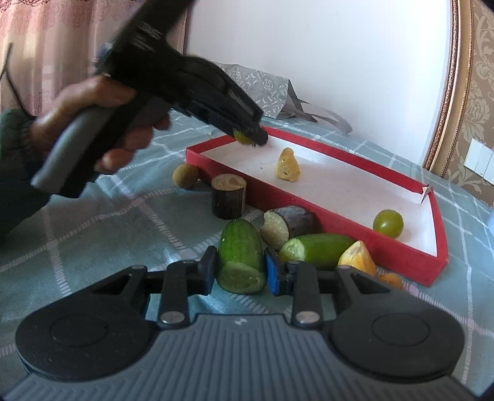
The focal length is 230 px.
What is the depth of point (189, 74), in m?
0.14
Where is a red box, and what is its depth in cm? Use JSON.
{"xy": [383, 185], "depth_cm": 31.4}
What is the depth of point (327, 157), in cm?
36.1
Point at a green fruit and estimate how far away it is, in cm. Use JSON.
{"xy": [388, 221], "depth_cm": 20.1}
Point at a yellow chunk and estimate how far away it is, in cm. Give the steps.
Position in the image: (287, 170)
Edge pixels: (287, 180), (291, 149)
Size in the image = sqrt((291 - 287)^2 + (180 - 149)^2) = 31 px
Physical size: about 4.1 cm
Distance = focal length * physical size / size in the image = 230 * 4.1 / 31 = 30.4 cm
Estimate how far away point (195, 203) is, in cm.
24.4
